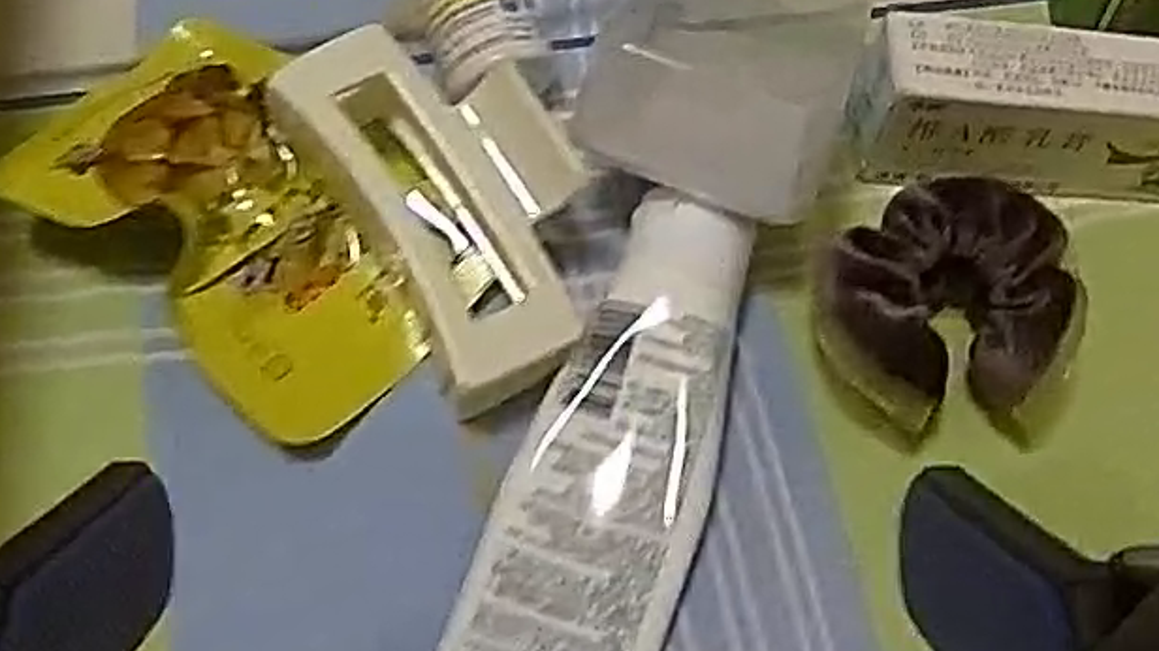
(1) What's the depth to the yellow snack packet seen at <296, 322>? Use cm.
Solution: 30.3cm from the camera.
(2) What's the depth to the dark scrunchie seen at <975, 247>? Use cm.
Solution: 29.9cm from the camera.
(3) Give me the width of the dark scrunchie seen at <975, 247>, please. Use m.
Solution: That'd be about 0.054m.
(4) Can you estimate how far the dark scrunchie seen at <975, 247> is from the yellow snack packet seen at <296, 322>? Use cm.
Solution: Around 15.1cm.
